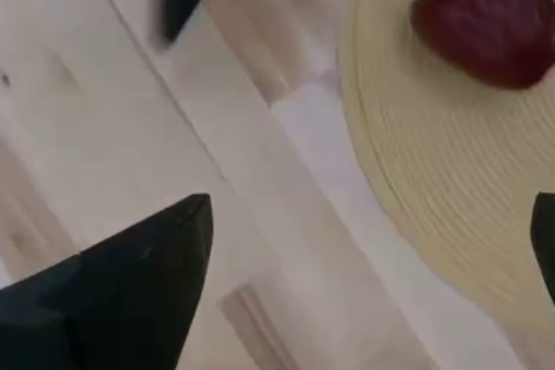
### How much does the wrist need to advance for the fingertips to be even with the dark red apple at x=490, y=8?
6.3 inches

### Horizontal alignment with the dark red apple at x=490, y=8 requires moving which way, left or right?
right

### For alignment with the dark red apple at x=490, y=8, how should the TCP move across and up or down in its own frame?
right by 2.8 inches, up by 1.0 inches

